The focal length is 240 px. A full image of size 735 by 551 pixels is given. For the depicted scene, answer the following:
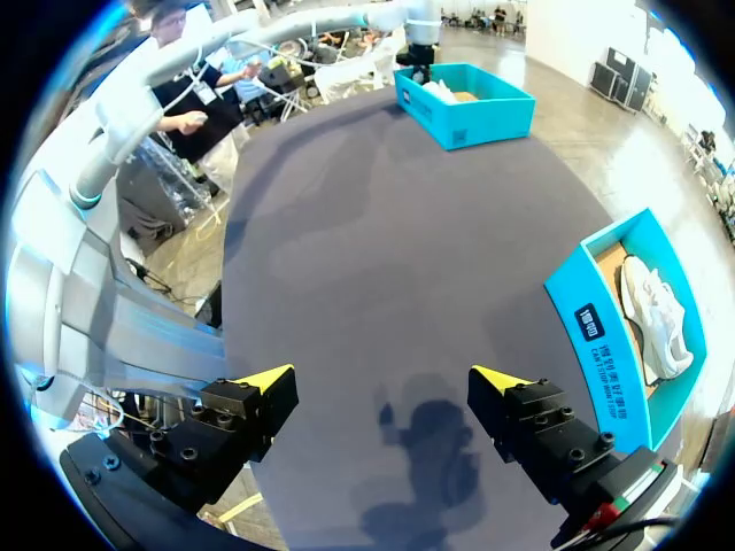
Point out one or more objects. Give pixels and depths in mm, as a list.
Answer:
- counter (379, 230): 478 mm

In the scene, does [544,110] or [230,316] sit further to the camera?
[544,110]

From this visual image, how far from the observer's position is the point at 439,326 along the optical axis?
38.3 centimetres

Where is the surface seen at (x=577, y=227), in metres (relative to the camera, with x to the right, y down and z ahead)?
(0.438, -0.123, 0.407)

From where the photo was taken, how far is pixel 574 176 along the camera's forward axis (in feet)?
1.526

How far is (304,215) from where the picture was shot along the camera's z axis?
53.3 cm

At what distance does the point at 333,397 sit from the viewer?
36.2 cm

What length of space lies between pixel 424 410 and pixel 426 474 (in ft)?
0.373

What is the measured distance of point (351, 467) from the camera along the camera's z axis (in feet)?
1.006

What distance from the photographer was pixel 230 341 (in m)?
0.433

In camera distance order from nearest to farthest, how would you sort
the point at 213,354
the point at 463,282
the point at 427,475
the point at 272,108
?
the point at 427,475 → the point at 463,282 → the point at 213,354 → the point at 272,108

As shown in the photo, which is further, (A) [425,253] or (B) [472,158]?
(B) [472,158]

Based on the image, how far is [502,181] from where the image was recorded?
0.484 meters

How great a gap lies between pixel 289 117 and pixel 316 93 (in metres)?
0.799

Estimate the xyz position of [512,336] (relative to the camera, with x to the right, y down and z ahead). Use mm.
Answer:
(214, 90, 353)

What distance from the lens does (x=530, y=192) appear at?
462 mm

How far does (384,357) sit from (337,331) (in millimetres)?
95

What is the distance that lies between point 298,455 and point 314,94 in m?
3.956
